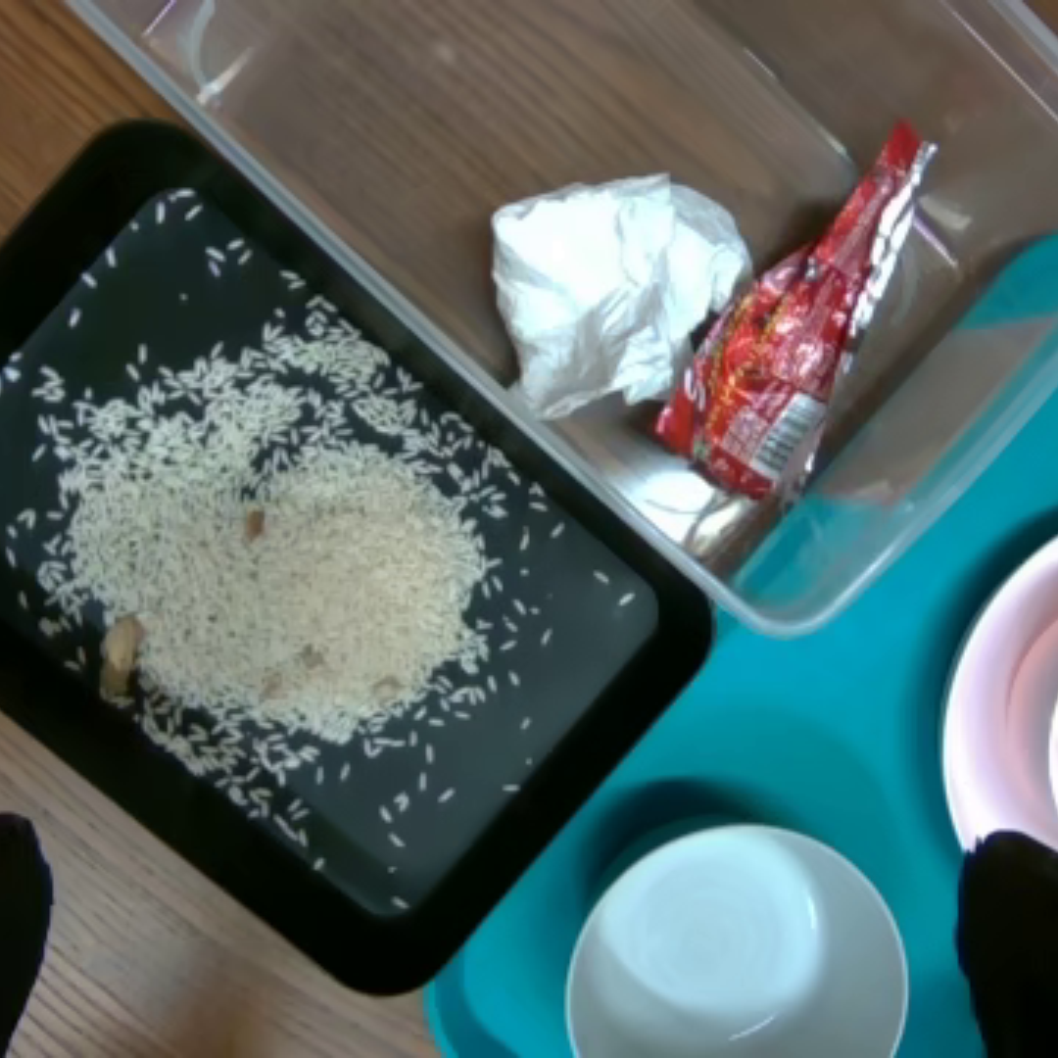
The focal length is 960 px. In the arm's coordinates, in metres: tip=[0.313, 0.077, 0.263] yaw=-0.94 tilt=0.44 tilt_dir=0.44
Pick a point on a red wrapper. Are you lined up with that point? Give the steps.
Red wrapper: pixel (745, 415)
Spot straight below the gripper: (442, 603)
Offset right in the picture ≈ 0.108 m
Offset up in the picture ≈ 0.071 m
Picture right, in the arm's axes = (cos(yaw), sin(yaw)) = (cos(-0.94), sin(-0.94)) = (0.590, -0.808)
Picture up, in the arm's axes = (-sin(yaw), cos(yaw)) = (0.808, 0.590)
Move = offset right × picture right + offset up × picture up = 0.108 × (0.590, -0.808) + 0.071 × (0.808, 0.590) = (0.121, -0.045) m
New position = tip + move = (0.313, 0.077) + (0.121, -0.045) = (0.434, 0.032) m
Distance to move = √(0.121² + (-0.045)²) = 0.129 m
Lined up (within 0.02 m)? 0.129 ≥ 0.02, so no
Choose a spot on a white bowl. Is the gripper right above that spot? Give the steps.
White bowl: pixel (736, 959)
Spot straight below the gripper: (442, 603)
Offset right in the picture ≈ 0.116 m
Offset up in the picture ≈ -0.138 m
Picture right, in the arm's axes = (cos(yaw), sin(yaw)) = (cos(-0.94), sin(-0.94)) = (0.590, -0.808)
Picture up, in the arm's axes = (-sin(yaw), cos(yaw)) = (0.808, 0.590)
Move = offset right × picture right + offset up × picture up = 0.116 × (0.590, -0.808) + (-0.138) × (0.808, 0.590) = (-0.043, -0.175) m
New position = tip + move = (0.313, 0.077) + (-0.043, -0.175) = (0.270, -0.098) m
Distance to move = √((-0.043)² + (-0.175)²) = 0.180 m
Lined up (within 0.02 m)? 0.180 ≥ 0.02, so no
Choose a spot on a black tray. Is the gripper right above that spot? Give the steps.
Black tray: pixel (377, 938)
Spot straight below the gripper: (442, 603)
Offset right in the picture ≈ -0.023 m
Offset up in the picture ≈ -0.127 m
Picture right, in the arm's axes = (cos(yaw), sin(yaw)) = (cos(-0.94), sin(-0.94)) = (0.590, -0.808)
Picture up, in the arm's axes = (-sin(yaw), cos(yaw)) = (0.808, 0.590)
Move = offset right × picture right + offset up × picture up = -0.023 × (0.590, -0.808) + (-0.127) × (0.808, 0.590) = (-0.116, -0.056) m
New position = tip + move = (0.313, 0.077) + (-0.116, -0.056) = (0.197, 0.021) m
Distance to move = √((-0.116)² + (-0.056)²) = 0.129 m
Lined up (within 0.02 m)? 0.129 ≥ 0.02, so no
